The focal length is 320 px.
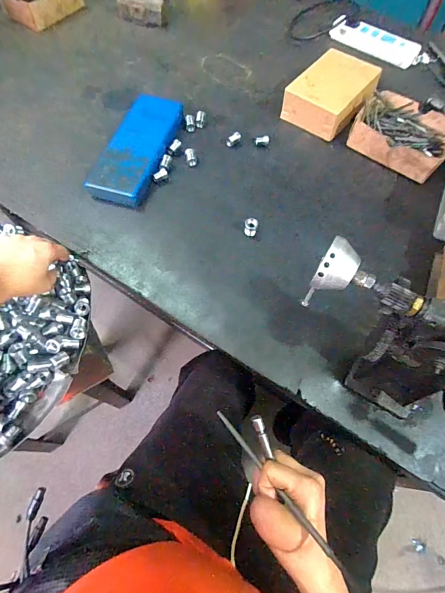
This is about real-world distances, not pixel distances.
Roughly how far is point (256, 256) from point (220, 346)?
15.5cm

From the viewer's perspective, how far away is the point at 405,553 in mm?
817

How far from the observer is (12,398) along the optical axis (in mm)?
415

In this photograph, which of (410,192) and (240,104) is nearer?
(410,192)

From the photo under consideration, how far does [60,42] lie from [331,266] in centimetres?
86.4

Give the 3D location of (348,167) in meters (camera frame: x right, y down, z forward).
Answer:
(0.232, -0.238, 0.585)

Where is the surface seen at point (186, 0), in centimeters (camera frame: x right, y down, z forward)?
(-9.4, -77.8, 83.5)

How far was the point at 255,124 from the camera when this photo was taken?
24.40 inches

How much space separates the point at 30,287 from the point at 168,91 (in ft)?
1.66

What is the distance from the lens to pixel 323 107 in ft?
1.90

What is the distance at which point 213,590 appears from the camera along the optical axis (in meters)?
0.32

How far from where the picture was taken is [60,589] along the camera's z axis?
34.1 cm

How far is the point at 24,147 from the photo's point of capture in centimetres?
57.5

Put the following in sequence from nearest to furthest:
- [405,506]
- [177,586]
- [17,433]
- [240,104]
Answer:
[177,586], [17,433], [240,104], [405,506]

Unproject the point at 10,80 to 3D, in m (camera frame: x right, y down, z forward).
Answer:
(-0.437, -0.445, 0.654)

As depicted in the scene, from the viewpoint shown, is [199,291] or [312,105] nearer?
[199,291]

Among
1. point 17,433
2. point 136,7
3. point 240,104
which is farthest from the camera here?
point 136,7

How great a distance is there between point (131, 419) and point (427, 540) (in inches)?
33.46

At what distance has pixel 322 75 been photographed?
595 millimetres

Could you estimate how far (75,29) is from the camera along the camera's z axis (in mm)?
762

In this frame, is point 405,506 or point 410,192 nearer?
point 410,192

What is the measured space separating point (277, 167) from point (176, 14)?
22.98 inches

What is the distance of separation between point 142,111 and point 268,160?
248 mm
